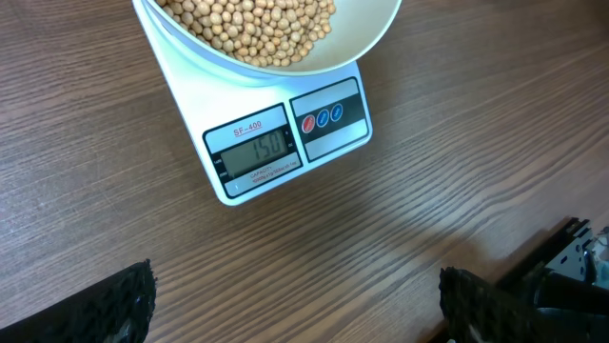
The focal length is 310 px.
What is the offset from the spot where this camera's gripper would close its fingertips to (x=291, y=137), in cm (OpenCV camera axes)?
(-1.1, -6.2, 15.7)

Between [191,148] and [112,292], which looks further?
[191,148]

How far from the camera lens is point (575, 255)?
16.67 inches

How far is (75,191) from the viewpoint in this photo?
20.9 cm

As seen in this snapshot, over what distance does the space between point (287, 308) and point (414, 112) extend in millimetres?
233

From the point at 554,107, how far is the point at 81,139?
0.557m

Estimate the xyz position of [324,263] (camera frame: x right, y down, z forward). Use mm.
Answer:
(17, 86, 293)

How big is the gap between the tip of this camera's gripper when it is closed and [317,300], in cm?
21.7

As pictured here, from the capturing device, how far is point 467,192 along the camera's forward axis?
36.9cm

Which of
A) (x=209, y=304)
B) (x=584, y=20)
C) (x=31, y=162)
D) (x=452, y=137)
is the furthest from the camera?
(x=584, y=20)

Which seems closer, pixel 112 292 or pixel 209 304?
pixel 112 292

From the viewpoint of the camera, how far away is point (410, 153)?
32.9cm

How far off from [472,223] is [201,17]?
36.4 centimetres

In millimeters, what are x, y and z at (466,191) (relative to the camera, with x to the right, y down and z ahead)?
(193, 22, 368)

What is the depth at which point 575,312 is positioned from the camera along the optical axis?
1.106 feet

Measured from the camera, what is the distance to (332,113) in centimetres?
26.6

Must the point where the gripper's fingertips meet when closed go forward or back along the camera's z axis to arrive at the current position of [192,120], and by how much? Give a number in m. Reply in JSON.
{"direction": "forward", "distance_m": 0.121}

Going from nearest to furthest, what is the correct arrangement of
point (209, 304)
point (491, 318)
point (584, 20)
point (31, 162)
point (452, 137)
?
point (491, 318)
point (31, 162)
point (209, 304)
point (452, 137)
point (584, 20)

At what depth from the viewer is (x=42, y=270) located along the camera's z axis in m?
0.204

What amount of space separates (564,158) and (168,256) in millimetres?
539

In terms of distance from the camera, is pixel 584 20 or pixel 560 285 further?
pixel 584 20

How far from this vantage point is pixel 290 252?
279 mm

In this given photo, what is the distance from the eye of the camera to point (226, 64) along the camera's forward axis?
15.2 cm

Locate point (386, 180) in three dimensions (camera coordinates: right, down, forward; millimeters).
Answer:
(83, 8, 318)

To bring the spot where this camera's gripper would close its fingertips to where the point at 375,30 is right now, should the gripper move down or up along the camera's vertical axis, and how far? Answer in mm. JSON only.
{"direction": "up", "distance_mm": 120}

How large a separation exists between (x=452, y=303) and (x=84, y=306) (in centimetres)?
9.9

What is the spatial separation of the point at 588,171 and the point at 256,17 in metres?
0.563
